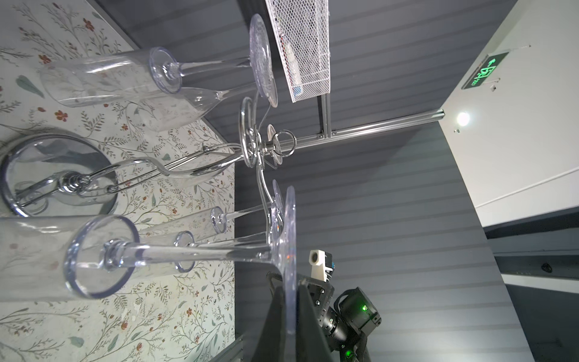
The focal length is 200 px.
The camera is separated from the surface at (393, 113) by 34.3 in.
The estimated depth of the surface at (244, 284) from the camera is 33.0 in.
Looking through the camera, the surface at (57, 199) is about 11.8 in away.
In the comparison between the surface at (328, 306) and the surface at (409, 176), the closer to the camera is the surface at (328, 306).
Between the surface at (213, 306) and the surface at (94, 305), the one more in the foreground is the surface at (94, 305).
